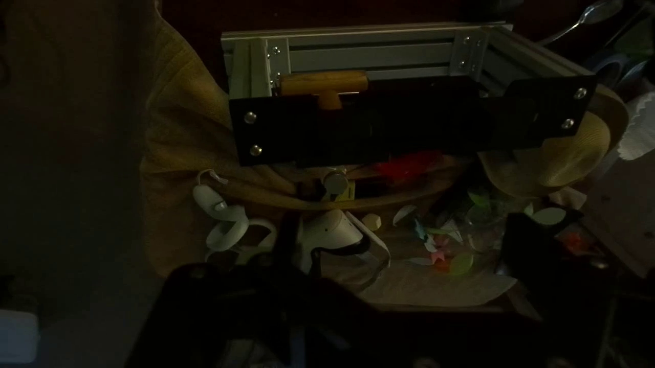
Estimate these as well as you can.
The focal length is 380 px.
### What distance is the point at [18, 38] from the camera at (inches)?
Approximately 48.0 in.

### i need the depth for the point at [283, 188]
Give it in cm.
The point at [283, 188] sits about 76.8 cm away.

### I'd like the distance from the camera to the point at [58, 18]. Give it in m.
Somewhere near 1.199 m.

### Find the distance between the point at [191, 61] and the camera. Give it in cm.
The depth is 59.5 cm.

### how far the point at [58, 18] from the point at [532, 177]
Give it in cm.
About 145.0 cm, straight-line.

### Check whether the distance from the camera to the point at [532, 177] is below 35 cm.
No

